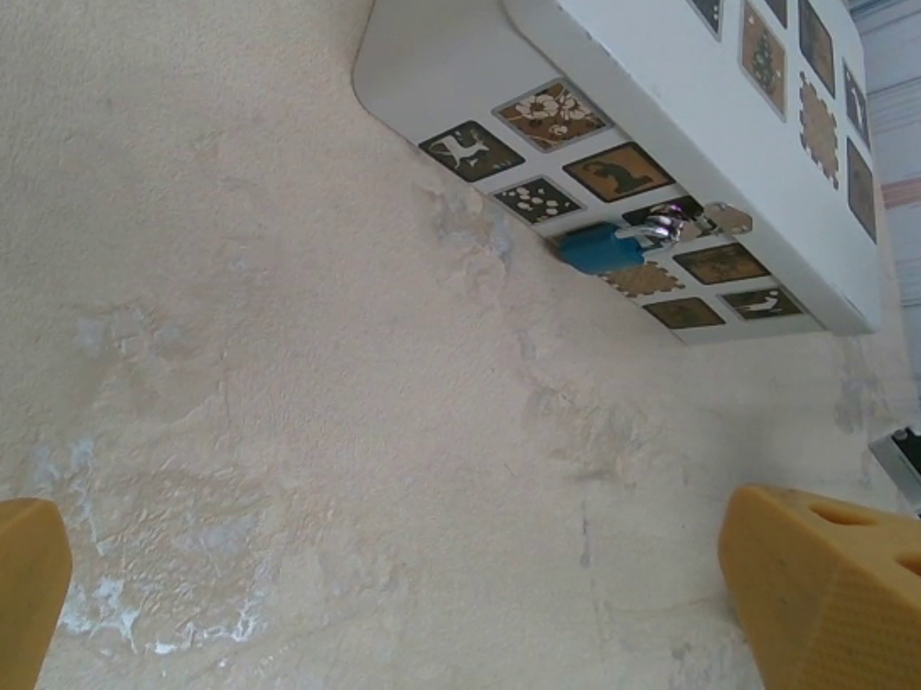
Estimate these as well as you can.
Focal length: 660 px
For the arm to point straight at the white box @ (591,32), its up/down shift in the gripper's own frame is 0.06 metres up.
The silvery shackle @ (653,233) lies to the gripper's right.
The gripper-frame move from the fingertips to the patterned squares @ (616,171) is 0.08 metres to the right, 0.01 metres up and 0.15 metres forward.
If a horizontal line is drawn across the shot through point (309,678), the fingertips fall above it.
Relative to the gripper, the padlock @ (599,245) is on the right.
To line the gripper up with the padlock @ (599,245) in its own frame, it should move 0.08 metres to the right and 0.03 metres down.
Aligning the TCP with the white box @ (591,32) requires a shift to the right.
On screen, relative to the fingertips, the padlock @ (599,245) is higher.
